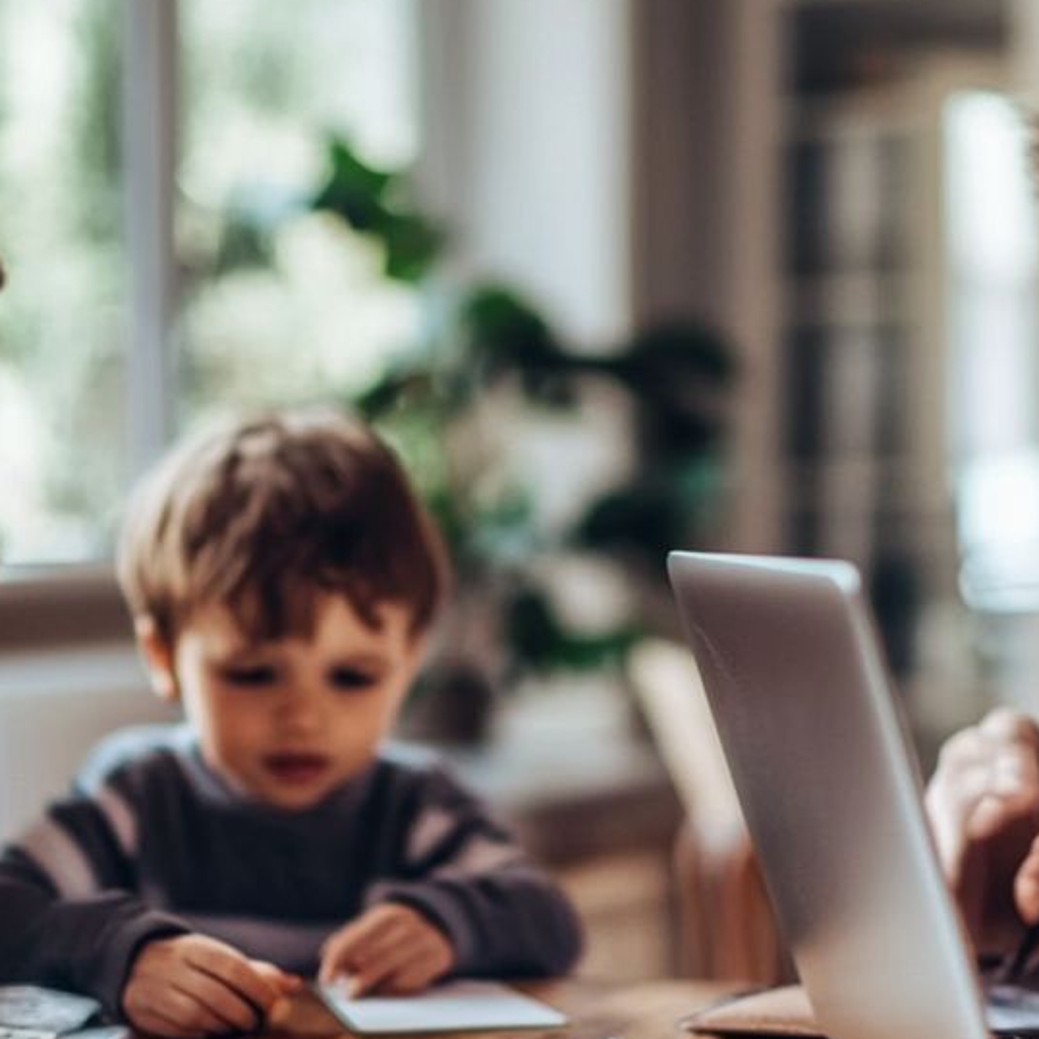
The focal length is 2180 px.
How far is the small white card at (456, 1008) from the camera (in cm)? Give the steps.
Endpoints: (333, 1016), (551, 1006)
Real size ≈ 12.7 cm
Size in the image = √((551 − 333)² + (1016 − 1006)²) = 218 px
Distance = focal length × real size / size in the image = 2180 × 12.7 / 218 = 127.0 cm
